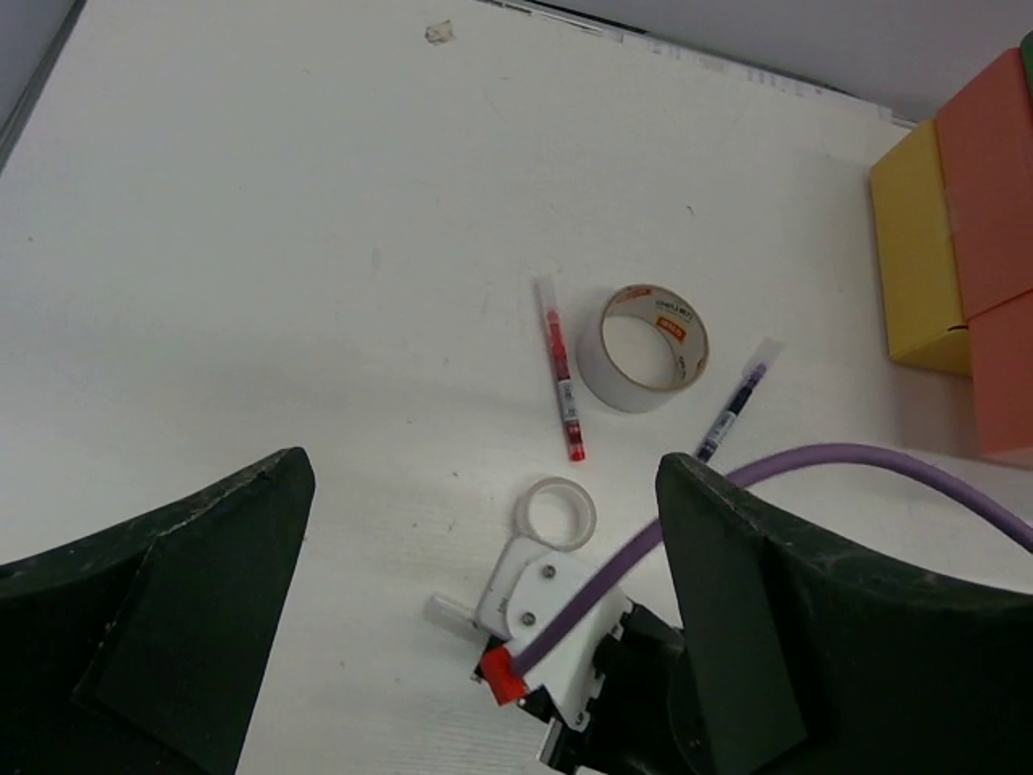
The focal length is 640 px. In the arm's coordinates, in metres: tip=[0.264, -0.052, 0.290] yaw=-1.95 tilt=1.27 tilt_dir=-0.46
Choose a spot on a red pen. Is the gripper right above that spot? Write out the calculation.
Red pen: pixel (546, 291)
Where the gripper would land: (391, 575)
Error right in the image ≈ 0.102 m
Error up in the image ≈ 0.212 m
Image right, in the arm's axes = (cos(yaw), sin(yaw)) = (cos(-1.95), sin(-1.95)) = (-0.370, -0.929)
Image up, in the arm's axes = (-sin(yaw), cos(yaw)) = (0.929, -0.370)
Move = error right × image right + error up × image up = 0.102 × (-0.370, -0.929) + 0.212 × (0.929, -0.370) = (0.159, -0.173) m
Target = tip + move = (0.264, -0.052) + (0.159, -0.173) = (0.423, -0.225) m
Length of the move = √(0.159² + (-0.173)²) = 0.235 m
Lined up (within 0.02 m)? 0.235 ≥ 0.02, so no
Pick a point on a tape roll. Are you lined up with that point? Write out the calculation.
Tape roll: pixel (654, 305)
Where the gripper would land: (391, 575)
Error right in the image ≈ 0.179 m
Error up in the image ≈ 0.197 m
Image right, in the arm's axes = (cos(yaw), sin(yaw)) = (cos(-1.95), sin(-1.95)) = (-0.370, -0.929)
Image up, in the arm's axes = (-sin(yaw), cos(yaw)) = (0.929, -0.370)
Move = error right × image right + error up × image up = 0.179 × (-0.370, -0.929) + 0.197 × (0.929, -0.370) = (0.117, -0.239) m
Target = tip + move = (0.264, -0.052) + (0.117, -0.239) = (0.381, -0.291) m
Length of the move = √(0.117² + (-0.239)²) = 0.266 m
Lined up (within 0.02 m)? 0.266 ≥ 0.02, so no
